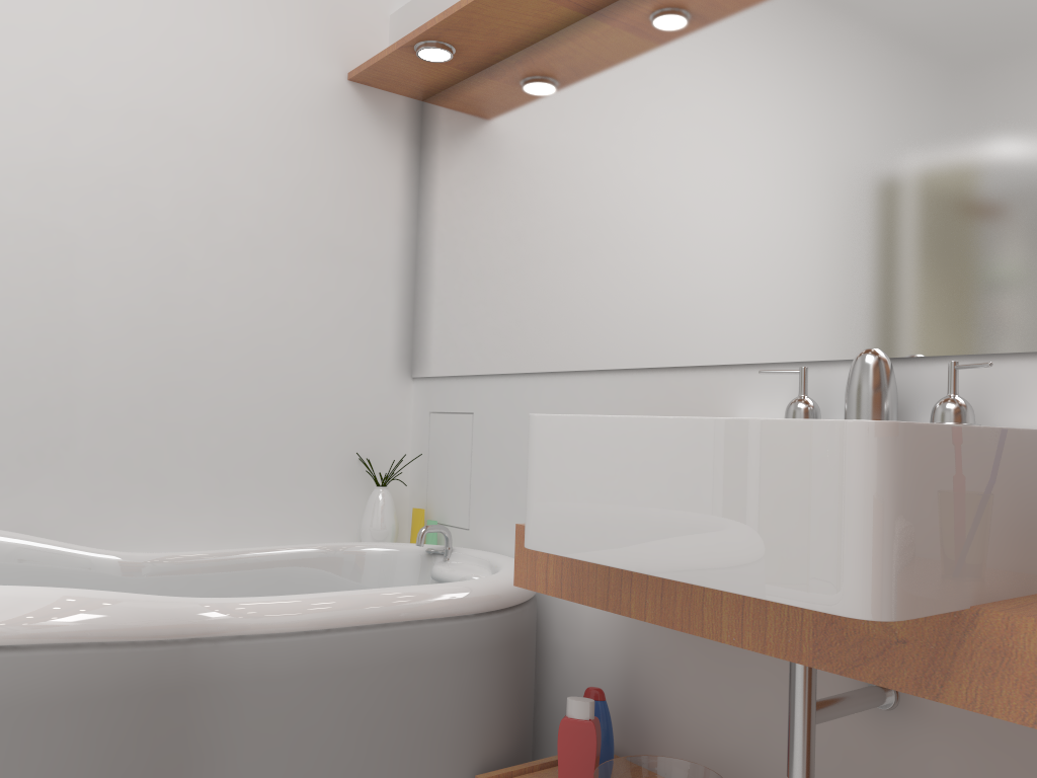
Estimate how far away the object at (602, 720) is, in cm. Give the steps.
Opposite edges: (593, 686), (607, 761)
True span ≈ 16.1 cm
Apparent span = √((607 - 593)² + (761 - 686)²) = 76 px
Focal length ≈ 900 px
Distance from the camera = focal length × true span / apparent span = 900 × 16.1 / 76 = 190.7 cm
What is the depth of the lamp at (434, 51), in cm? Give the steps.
Opposite edges: (414, 50), (455, 50)
True span ≈ 11.2 cm
Apparent span = 455 - 414 = 41 px
Distance from the camera = focal length × true span / apparent span = 900 × 11.2 / 41 = 245.9 cm
